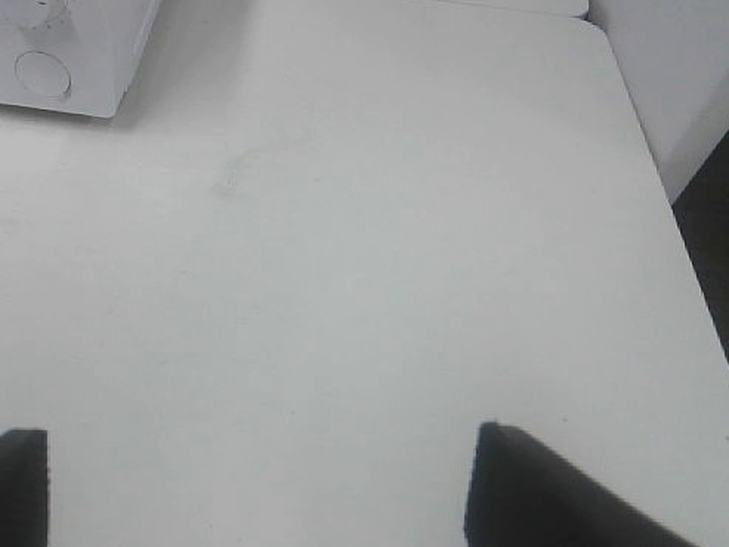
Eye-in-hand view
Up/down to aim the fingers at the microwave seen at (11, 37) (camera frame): up
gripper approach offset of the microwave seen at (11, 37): 39.6 cm
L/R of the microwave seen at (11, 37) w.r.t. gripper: left
